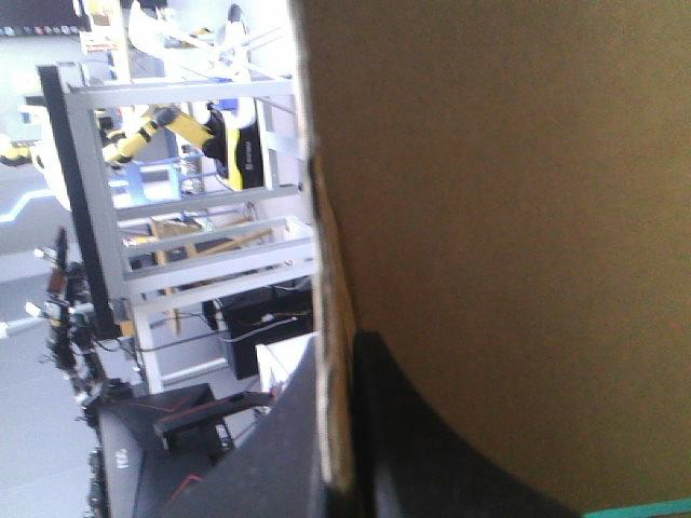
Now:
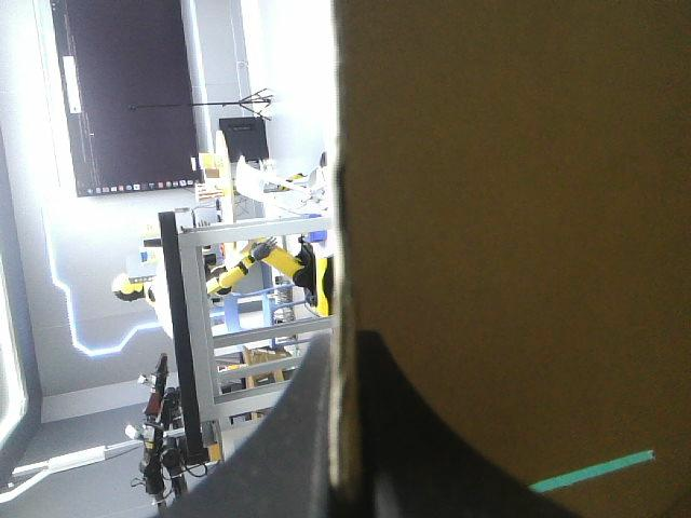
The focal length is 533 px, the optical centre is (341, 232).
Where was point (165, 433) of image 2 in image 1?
[71, 310]
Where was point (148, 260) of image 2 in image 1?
[31, 122]
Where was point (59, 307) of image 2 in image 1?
out of view
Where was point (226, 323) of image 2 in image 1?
[129, 192]
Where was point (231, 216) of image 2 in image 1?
[127, 74]
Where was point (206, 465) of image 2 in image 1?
[119, 339]
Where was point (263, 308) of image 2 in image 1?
[170, 178]
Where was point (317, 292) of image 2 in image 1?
[229, 165]
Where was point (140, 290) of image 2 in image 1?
[27, 155]
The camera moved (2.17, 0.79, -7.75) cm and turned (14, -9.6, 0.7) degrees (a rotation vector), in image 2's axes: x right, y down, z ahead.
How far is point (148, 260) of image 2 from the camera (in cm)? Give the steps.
Same point in image 1: (31, 122)
Lens distortion: small
Without the rotation = (31, 122) rotated by (-14, 9.6, -0.7) degrees = (145, 260)
Parallax in x = 145 - 148 = -3 px, too small to triangulate
Depth: about 287.5 cm
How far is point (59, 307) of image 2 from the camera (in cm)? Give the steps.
Same point in image 1: out of view, so can't triangulate
Depth: about 516.5 cm
